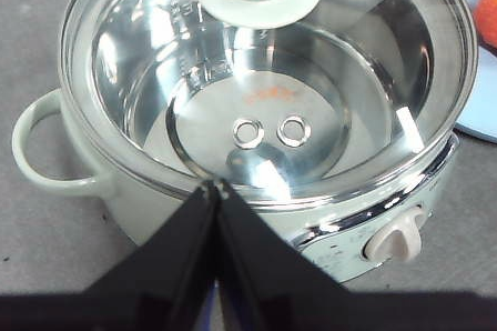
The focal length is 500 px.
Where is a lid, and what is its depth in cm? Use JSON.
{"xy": [315, 107], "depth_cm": 39.1}
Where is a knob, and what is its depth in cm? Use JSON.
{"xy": [397, 240], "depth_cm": 26.5}
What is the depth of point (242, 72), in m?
0.42
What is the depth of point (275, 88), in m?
0.41
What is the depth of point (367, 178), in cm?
23.5
